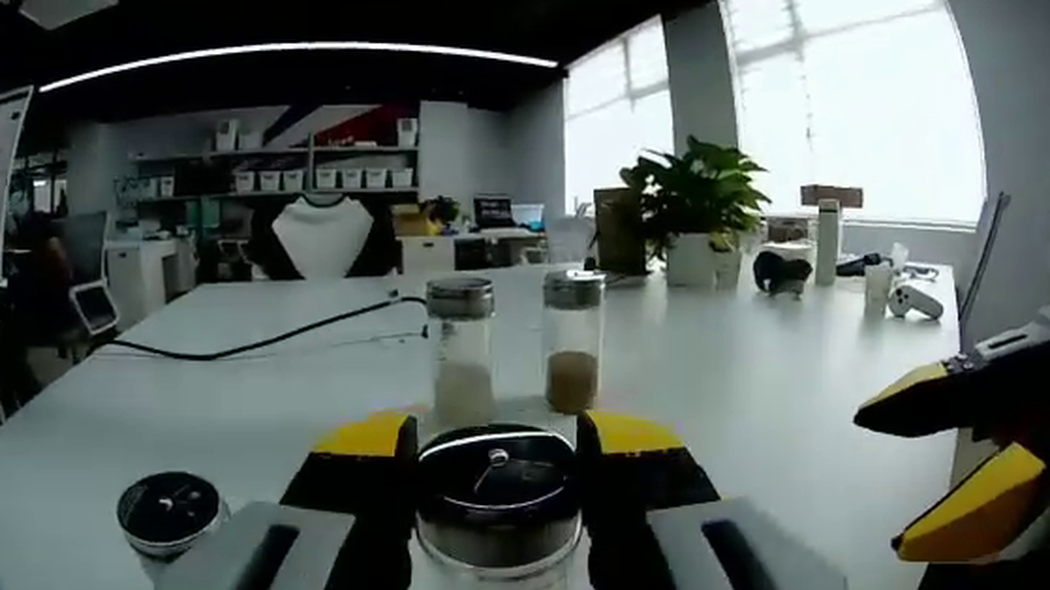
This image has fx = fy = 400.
The seasoning bottle at pixel (573, 294) is approximately 4.9cm in width.
